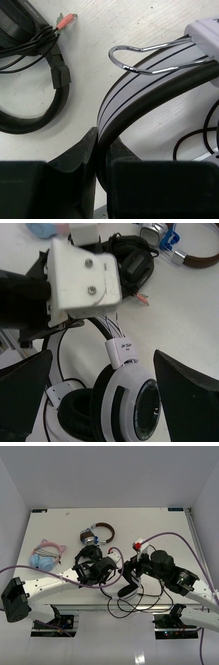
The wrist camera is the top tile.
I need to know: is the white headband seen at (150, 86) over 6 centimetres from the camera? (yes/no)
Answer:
Yes
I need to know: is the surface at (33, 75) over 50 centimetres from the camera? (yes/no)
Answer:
No
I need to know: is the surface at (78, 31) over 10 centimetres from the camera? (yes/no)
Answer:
Yes
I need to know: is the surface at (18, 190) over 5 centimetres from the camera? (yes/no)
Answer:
No
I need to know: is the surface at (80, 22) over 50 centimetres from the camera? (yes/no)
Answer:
No
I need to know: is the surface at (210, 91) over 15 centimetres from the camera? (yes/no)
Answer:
Yes
